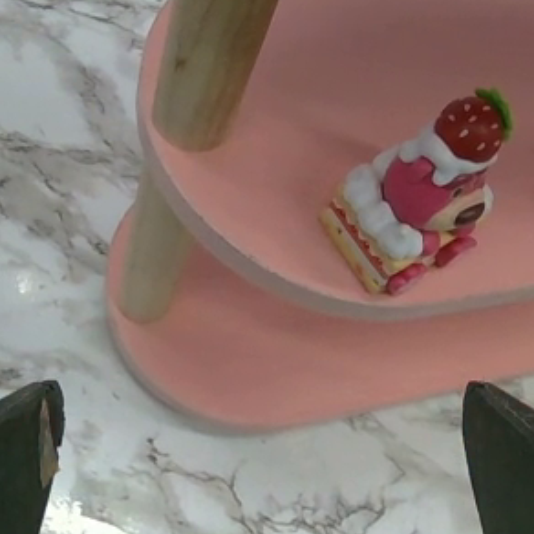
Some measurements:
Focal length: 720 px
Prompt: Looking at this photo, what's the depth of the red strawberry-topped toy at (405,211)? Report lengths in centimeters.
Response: Approximately 23.5 centimeters.

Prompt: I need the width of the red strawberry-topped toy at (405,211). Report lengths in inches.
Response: 2.6 inches, roughly.

